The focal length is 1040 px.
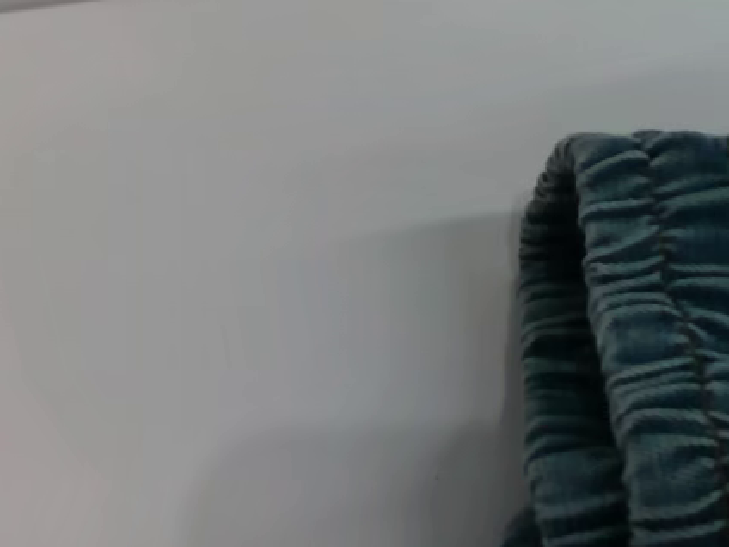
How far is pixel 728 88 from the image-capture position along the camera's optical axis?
0.995ft

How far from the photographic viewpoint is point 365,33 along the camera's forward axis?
1.045ft

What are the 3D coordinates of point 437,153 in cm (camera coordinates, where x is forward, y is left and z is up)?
(29.1, -2.0, 3.4)

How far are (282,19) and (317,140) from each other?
0.162ft

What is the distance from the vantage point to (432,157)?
29.1cm

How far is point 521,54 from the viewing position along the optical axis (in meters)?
0.314

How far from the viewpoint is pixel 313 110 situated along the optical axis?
30.2 cm

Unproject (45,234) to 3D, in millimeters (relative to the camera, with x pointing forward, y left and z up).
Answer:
(279, 83, 10)

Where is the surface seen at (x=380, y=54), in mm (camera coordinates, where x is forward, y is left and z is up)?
(314, -5, 66)

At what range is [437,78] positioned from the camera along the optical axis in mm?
308

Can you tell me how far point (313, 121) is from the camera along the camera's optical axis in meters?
0.300

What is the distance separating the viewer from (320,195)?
11.25 inches

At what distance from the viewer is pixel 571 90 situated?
0.304 meters

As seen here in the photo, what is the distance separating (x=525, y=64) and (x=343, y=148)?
63mm
